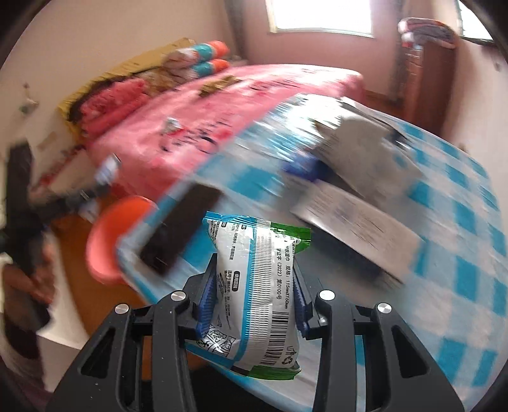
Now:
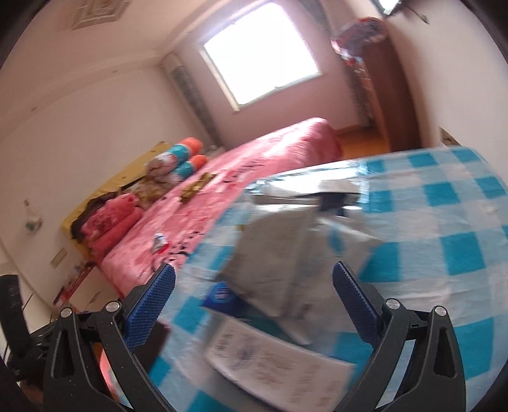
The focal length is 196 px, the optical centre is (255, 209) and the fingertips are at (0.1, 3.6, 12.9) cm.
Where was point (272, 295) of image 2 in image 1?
[355, 177]
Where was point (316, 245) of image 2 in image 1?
[385, 155]
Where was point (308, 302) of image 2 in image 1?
[379, 191]
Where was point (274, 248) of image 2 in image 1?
[360, 143]
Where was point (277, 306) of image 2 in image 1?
[356, 186]
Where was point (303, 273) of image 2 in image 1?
[375, 170]
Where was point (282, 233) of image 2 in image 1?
[366, 136]
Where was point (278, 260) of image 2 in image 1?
[363, 152]
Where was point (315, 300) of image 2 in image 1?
[383, 192]
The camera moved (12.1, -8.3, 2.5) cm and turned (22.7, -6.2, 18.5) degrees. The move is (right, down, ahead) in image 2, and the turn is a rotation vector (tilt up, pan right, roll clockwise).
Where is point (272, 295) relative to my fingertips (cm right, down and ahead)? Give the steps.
Same point in image 1: (355, 177)
Lens distortion: too large to triangulate
Estimated depth ~ 17.8 cm
Right of the camera ~ 1.7 cm
Down from the camera ~ 8.4 cm
From the fingertips = (right, down, depth) - fingertips = (1.7, 8.4, 17.8) - (0.1, 3.6, 12.9) = (1.6, 4.8, 4.9) cm
If I closed now, would that point be between the fingertips? no
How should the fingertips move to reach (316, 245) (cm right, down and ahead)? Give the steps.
Same point in image 1: (385, 155)
Lens distortion: too large to triangulate
Estimated depth ~ 19.6 cm
Right of the camera ~ 6.4 cm
Down from the camera ~ 3.8 cm
From the fingertips = (right, down, depth) - fingertips = (6.4, 3.8, 19.6) - (0.1, 3.6, 12.9) = (6.3, 0.2, 6.7) cm
If I closed now, would that point be between the fingertips? no
